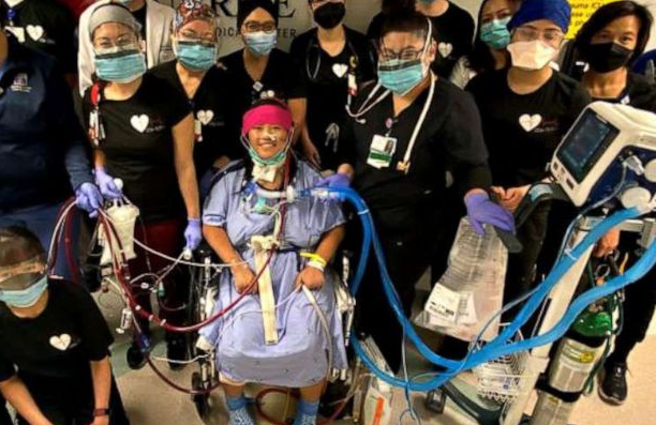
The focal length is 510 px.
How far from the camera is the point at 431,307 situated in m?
1.83

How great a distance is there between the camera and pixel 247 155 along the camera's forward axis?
2.11 meters

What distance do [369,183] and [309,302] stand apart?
491 millimetres

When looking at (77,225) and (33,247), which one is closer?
(33,247)

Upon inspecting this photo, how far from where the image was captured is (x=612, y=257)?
214cm

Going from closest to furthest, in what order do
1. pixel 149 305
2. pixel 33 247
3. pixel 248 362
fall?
pixel 33 247
pixel 248 362
pixel 149 305

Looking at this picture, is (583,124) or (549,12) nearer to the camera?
(583,124)

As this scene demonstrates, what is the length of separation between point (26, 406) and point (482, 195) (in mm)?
1682

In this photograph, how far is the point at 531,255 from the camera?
219 centimetres

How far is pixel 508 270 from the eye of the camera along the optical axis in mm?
2267

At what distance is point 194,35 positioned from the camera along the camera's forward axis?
1.94 m

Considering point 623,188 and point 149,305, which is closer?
point 623,188

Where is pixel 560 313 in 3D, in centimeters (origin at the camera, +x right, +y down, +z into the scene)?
(70, 31, 169)

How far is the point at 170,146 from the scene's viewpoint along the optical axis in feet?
6.32

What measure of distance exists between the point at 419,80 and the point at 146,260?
131cm

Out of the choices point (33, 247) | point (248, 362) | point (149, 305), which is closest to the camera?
point (33, 247)

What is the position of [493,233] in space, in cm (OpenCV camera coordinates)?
(54, 7, 180)

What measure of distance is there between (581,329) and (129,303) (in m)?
1.61

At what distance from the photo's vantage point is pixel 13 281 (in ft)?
4.55

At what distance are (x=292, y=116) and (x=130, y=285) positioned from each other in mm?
970

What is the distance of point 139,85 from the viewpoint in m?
1.86

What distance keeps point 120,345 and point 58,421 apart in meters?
0.83

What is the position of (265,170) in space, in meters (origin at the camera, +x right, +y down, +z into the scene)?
(-0.24, -0.15, 1.83)
